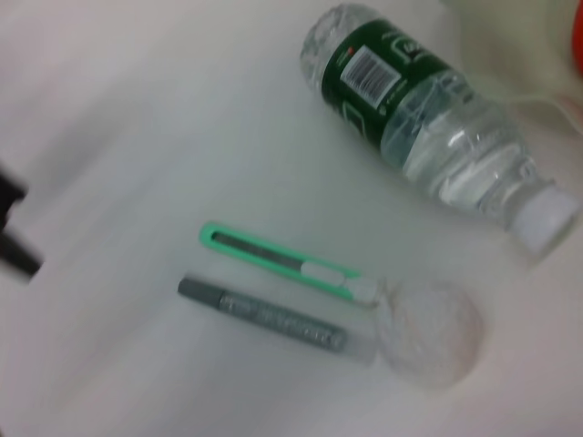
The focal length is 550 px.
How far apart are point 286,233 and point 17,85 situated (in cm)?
29.9

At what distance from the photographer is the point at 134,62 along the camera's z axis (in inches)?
17.47

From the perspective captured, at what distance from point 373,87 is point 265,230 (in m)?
0.115

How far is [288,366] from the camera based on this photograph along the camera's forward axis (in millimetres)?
318

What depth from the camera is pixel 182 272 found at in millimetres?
364

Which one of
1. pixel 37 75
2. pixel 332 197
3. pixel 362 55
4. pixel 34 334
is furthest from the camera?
pixel 37 75

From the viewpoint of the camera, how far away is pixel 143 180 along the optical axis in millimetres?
401

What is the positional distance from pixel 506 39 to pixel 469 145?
0.301 feet

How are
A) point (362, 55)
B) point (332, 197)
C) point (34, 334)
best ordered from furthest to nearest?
1. point (34, 334)
2. point (332, 197)
3. point (362, 55)

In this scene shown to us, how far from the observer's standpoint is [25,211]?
0.429m

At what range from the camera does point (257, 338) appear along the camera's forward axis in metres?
0.331

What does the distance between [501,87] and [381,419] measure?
0.669 ft

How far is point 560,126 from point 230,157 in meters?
0.206

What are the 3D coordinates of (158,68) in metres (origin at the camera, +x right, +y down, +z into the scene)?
(-0.109, -0.118, 0.433)

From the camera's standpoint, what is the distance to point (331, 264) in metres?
0.325

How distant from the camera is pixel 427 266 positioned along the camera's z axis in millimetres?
311

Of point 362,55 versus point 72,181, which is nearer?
point 362,55

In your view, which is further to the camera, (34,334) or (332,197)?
(34,334)

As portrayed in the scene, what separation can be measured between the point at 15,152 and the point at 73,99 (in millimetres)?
64

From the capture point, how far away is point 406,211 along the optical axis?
32.6 cm

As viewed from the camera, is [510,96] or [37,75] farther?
[37,75]

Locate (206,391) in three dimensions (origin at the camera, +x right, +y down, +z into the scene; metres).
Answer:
(-0.054, 0.102, 0.330)

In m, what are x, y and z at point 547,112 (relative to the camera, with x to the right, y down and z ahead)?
(0.142, -0.061, 0.318)
